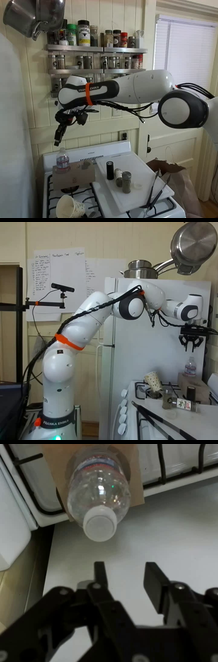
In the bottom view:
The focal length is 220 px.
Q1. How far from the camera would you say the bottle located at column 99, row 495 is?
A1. 21 cm.

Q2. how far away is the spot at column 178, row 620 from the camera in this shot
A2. 10 cm.

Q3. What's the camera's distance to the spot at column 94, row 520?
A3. 20 cm.

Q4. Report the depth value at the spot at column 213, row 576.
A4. 35 cm.

